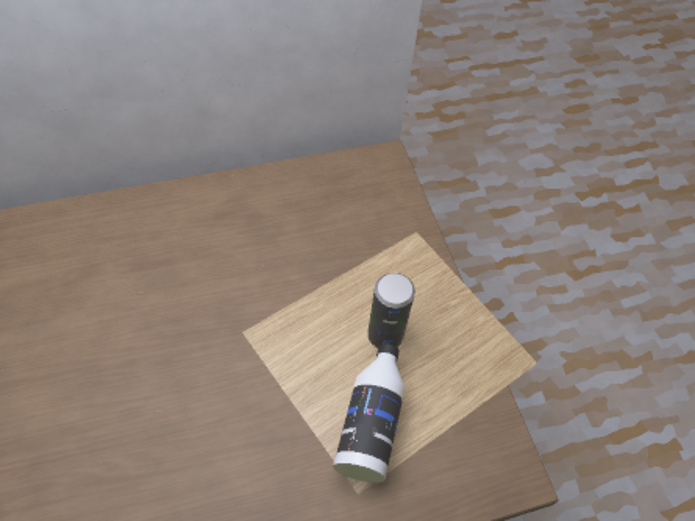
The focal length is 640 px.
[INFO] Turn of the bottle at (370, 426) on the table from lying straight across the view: 76 deg
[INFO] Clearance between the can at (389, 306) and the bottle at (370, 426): 1.1 centimetres
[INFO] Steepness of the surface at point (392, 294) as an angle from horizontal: 1 deg
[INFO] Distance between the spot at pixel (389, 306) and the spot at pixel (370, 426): 15.3 centimetres
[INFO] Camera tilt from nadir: 34 deg
